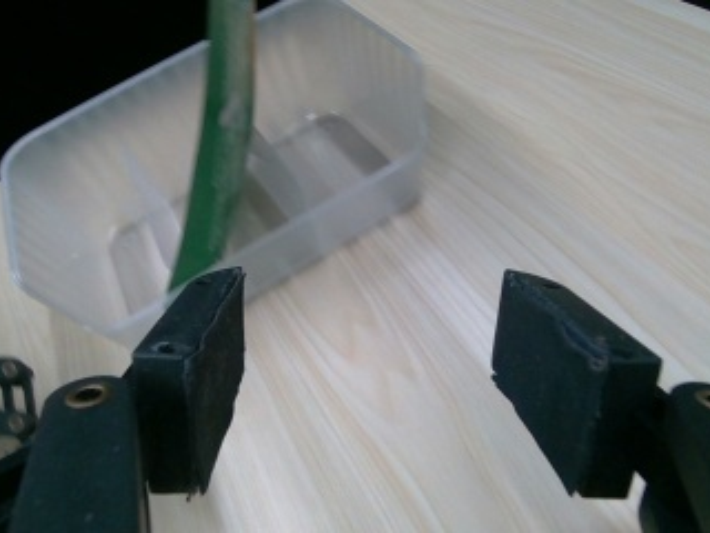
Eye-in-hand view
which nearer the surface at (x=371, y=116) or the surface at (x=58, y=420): The surface at (x=58, y=420).
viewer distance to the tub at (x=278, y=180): 357 mm.
